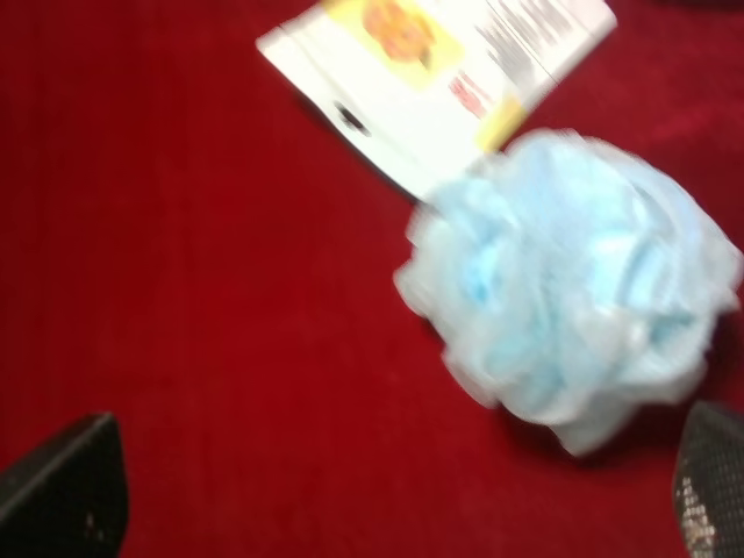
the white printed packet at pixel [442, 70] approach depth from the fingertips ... 34.2 cm
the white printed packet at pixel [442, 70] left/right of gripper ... Right
